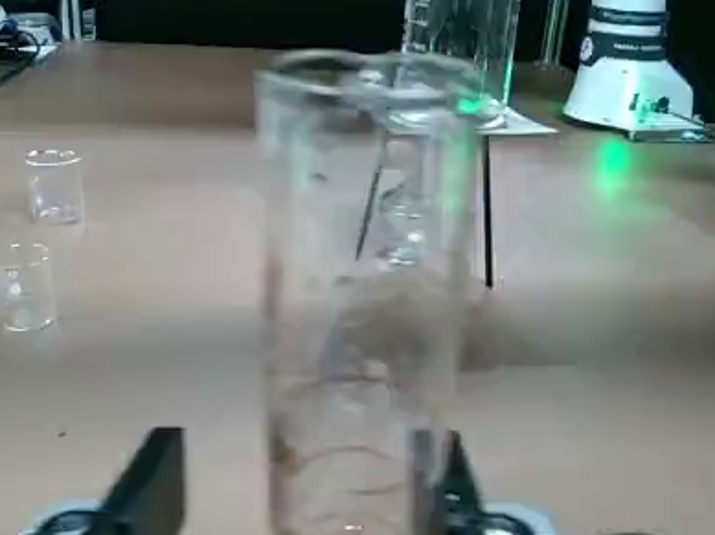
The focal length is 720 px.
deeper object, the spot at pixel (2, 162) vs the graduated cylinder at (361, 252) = spot at pixel (2, 162)
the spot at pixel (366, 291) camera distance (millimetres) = 122
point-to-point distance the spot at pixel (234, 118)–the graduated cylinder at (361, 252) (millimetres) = 949
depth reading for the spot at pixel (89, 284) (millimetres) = 541
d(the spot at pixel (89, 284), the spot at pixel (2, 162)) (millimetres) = 336
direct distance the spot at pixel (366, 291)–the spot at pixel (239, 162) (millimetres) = 746
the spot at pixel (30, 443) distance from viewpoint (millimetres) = 374
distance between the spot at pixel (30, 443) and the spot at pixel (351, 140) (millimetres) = 333
